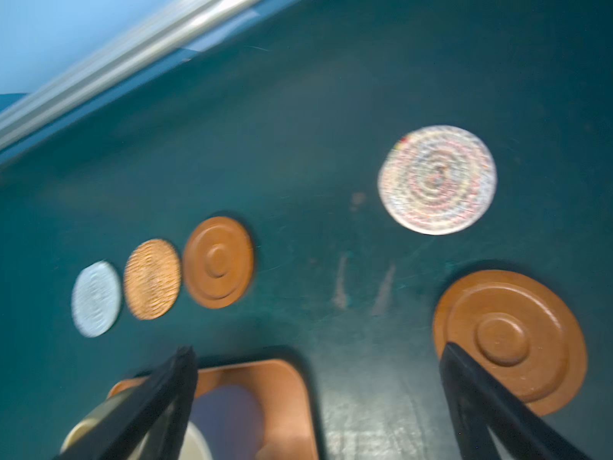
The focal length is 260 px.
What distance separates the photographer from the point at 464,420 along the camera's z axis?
8.4 cm

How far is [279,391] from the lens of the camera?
0.302 m

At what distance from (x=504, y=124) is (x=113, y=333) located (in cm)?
57.2

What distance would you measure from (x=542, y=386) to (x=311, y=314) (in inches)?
8.16

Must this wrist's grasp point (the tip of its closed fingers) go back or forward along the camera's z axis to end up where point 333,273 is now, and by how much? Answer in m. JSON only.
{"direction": "forward", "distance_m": 0.196}

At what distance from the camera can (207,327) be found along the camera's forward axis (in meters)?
0.351

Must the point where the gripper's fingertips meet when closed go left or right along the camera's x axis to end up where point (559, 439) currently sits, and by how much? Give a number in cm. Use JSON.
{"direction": "right", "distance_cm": 5.4}

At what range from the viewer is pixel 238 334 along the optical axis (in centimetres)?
33.2

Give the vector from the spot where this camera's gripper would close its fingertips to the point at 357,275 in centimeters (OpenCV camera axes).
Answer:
(5.5, 0.2, 18.7)

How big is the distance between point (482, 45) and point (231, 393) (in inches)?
17.49

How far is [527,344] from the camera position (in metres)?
0.221

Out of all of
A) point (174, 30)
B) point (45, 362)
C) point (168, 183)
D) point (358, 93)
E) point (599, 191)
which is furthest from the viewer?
point (45, 362)

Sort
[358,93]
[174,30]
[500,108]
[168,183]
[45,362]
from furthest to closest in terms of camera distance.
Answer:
[45,362] → [168,183] → [174,30] → [358,93] → [500,108]

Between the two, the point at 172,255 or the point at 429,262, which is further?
the point at 172,255

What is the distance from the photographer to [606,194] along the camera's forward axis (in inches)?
8.39

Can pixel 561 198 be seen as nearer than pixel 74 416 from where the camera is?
Yes

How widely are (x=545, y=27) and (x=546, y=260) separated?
216 mm

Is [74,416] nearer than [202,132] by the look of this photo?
No

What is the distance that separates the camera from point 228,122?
372 mm

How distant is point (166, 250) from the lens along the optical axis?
15.23 inches

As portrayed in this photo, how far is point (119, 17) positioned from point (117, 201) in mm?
257

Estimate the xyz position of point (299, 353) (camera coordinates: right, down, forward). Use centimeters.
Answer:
(-0.8, 12.9, 30.1)

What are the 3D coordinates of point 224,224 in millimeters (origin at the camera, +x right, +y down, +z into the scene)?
(-108, -9, 346)

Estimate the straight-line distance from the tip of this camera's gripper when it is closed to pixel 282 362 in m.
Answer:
0.220

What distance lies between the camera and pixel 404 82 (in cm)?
28.4

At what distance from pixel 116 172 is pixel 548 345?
61.0 cm

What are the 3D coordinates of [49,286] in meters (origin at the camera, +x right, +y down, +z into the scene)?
(-0.461, 0.094, 0.483)
